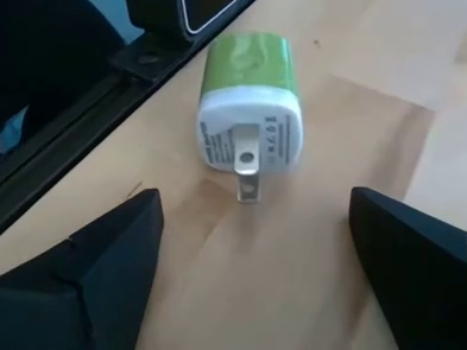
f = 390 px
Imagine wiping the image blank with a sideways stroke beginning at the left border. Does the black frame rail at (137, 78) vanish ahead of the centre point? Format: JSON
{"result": "yes"}
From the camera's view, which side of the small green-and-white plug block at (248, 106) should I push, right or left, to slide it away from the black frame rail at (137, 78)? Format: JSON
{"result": "left"}
